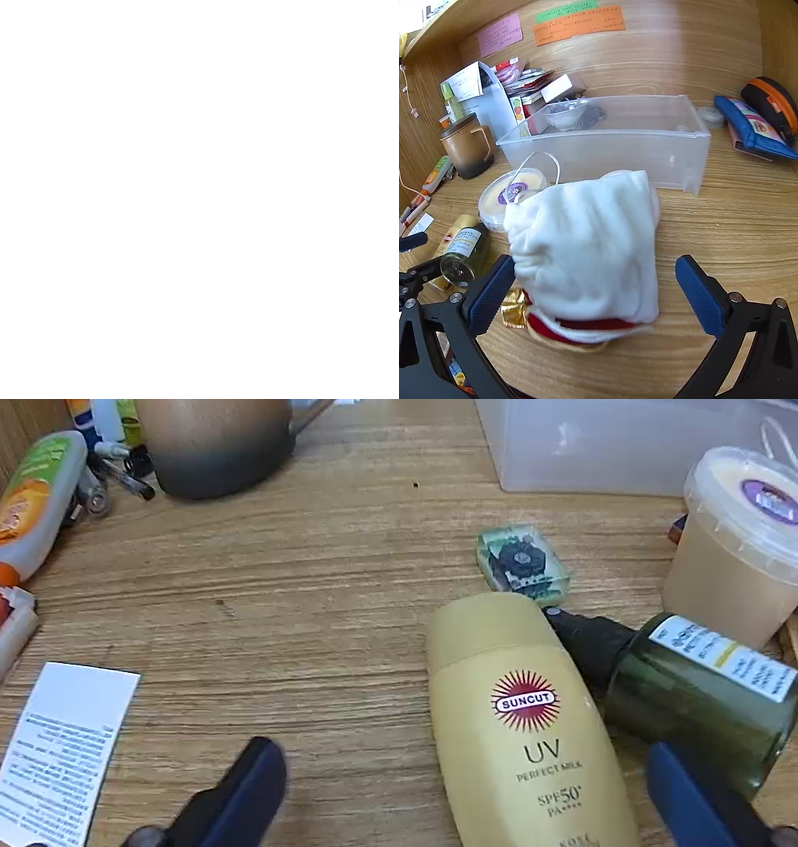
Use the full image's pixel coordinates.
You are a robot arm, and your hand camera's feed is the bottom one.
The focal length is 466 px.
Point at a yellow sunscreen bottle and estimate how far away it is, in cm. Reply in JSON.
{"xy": [531, 767], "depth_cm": 10.0}
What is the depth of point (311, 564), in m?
0.188
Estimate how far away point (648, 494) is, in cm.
24.0
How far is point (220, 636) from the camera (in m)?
0.160
